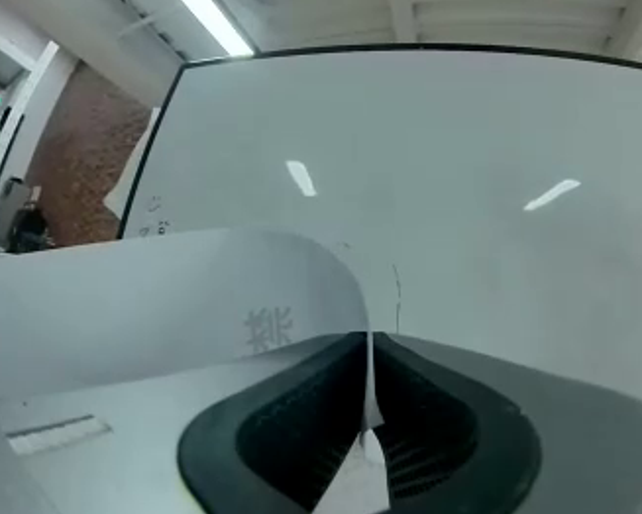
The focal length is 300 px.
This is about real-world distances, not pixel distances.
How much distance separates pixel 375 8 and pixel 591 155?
1.75 metres

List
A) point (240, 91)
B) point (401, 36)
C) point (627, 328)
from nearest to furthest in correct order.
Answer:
1. point (627, 328)
2. point (240, 91)
3. point (401, 36)

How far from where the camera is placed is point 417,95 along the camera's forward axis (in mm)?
466

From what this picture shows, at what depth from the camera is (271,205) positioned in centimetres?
52.0

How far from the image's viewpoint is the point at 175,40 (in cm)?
196.6

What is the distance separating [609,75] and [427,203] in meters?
0.49

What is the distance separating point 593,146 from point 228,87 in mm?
762

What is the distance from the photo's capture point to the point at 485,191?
0.42m

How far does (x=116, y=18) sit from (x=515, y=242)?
9.340 ft

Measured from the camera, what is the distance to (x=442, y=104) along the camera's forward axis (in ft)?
1.48

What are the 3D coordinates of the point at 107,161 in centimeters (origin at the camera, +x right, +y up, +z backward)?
(-298.9, 115.9, -356.6)

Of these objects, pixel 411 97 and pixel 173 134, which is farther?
pixel 173 134

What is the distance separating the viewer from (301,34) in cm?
174.7

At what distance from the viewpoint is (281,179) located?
52.2 cm

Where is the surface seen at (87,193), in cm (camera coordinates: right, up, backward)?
(-329.2, 72.8, -362.1)

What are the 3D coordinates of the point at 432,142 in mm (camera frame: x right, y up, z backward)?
(188, 191, -449)

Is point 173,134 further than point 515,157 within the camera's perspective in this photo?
Yes

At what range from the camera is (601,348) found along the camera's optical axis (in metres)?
0.34

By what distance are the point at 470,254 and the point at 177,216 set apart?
54.2 centimetres

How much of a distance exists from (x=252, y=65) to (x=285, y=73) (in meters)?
0.10

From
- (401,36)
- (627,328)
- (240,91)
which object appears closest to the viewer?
(627,328)

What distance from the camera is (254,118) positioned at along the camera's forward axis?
1.839ft

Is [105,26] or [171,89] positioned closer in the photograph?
[171,89]
